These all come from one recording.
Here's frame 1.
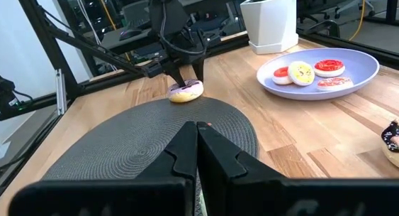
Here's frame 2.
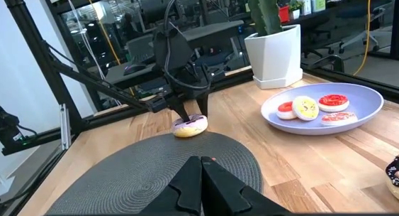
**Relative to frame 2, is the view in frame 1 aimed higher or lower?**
lower

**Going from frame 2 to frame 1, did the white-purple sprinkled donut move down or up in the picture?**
up

